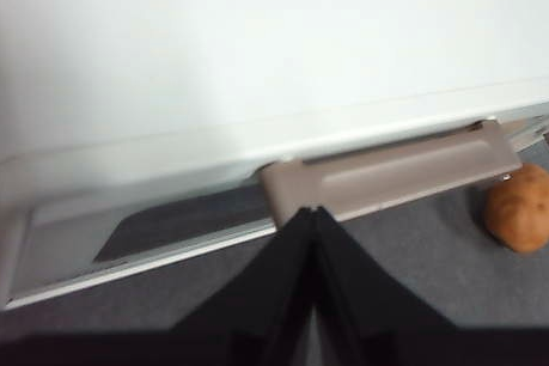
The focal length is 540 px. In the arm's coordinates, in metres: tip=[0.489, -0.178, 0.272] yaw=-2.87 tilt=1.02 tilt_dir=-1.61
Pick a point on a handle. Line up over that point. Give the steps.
Handle: at (392, 172)
Where the gripper would land: (246, 296)
Error right in the image ≈ 0.064 m
Error up in the image ≈ 0.060 m
Image right, in the arm's axes = (cos(yaw), sin(yaw)) = (cos(-2.87), sin(-2.87)) = (-0.963, -0.268)
Image up, in the arm's axes = (-sin(yaw), cos(yaw)) = (0.268, -0.963)
Move = error right · image right + error up · image up = 0.064 · (-0.963, -0.268) + 0.060 · (0.268, -0.963) = (-0.046, -0.075) m
New position = tip + move = (0.489, -0.178) + (-0.046, -0.075) = (0.443, -0.253) m
Length of the move = √((-0.046)² + (-0.075)²) = 0.088 m
Lined up to begin with (within 0.02 m)? 0.088 ≥ 0.02, so no
